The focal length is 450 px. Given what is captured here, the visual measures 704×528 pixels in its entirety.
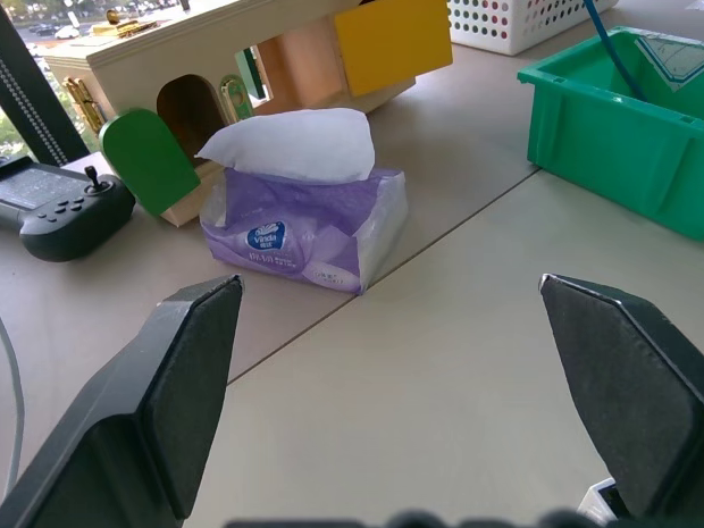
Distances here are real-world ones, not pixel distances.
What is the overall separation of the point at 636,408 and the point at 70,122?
0.843 meters

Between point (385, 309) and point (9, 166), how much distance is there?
398mm

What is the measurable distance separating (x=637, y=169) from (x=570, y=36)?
346 millimetres

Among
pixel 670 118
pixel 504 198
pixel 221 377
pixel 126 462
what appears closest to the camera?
pixel 126 462

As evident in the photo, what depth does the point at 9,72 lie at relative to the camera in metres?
0.627

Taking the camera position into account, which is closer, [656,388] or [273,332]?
[656,388]

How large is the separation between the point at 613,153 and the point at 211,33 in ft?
0.987

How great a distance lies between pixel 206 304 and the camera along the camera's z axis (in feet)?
0.269

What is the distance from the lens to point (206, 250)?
0.350m

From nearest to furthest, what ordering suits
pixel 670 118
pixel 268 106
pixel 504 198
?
pixel 670 118 → pixel 504 198 → pixel 268 106

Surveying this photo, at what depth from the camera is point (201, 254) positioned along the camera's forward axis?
1.140 ft

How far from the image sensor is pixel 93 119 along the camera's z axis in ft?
1.094

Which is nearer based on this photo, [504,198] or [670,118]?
[670,118]

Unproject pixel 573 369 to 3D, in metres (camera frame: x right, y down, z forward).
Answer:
(0.045, 0.021, 0.089)

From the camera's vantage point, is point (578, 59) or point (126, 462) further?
point (578, 59)

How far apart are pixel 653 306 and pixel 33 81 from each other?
819 mm

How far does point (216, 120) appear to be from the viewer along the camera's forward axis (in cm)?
36.1

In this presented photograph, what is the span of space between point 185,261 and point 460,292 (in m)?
0.208

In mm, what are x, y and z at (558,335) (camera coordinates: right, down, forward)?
(44, 15, 95)

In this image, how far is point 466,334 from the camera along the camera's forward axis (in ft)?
0.841

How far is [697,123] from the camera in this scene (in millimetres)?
250

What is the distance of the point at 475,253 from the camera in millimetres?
304

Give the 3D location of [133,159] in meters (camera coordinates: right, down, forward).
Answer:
(-0.152, -0.073, 0.311)
